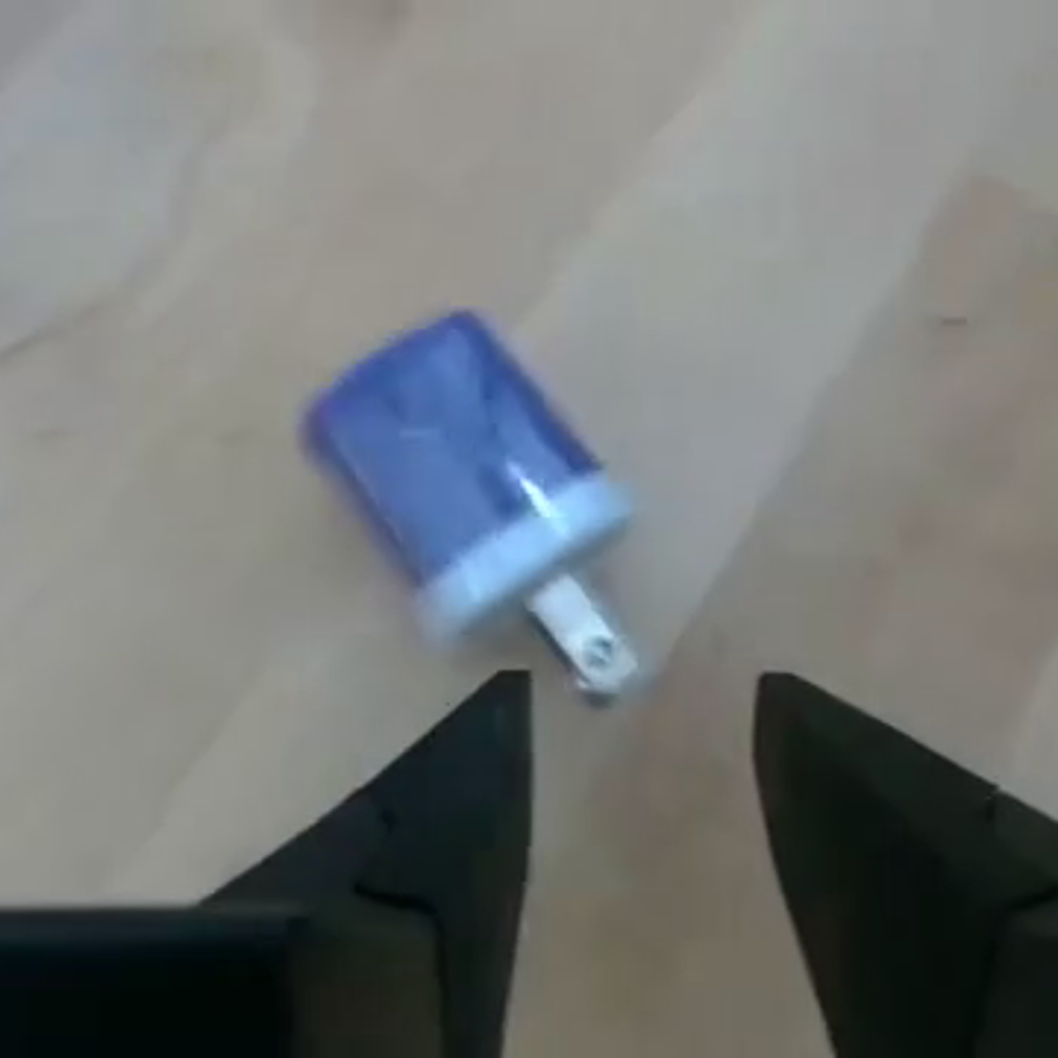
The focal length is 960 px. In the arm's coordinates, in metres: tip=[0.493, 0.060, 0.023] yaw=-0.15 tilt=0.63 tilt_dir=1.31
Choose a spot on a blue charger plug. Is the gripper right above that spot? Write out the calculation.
Blue charger plug: at (462, 483)
Spot straight below the gripper: (614, 721)
Gap right in the picture ≈ -0.021 m
Gap up in the picture ≈ 0.025 m
Picture right, in the arm's axes = (cos(yaw), sin(yaw)) = (cos(-0.15), sin(-0.15)) = (0.989, -0.149)
Picture up, in the arm's axes = (-sin(yaw), cos(yaw)) = (0.149, 0.989)
Move = gap right × picture right + gap up × picture up = -0.021 × (0.989, -0.149) + 0.025 × (0.149, 0.989) = (-0.017, 0.028) m
Goal = tip + move = (0.493, 0.060) + (-0.017, 0.028) = (0.476, 0.088) m
Distance to move = √((-0.017)² + 0.028²) = 0.033 m
Lined up (within 0.02 m)? 0.033 ≥ 0.02, so no
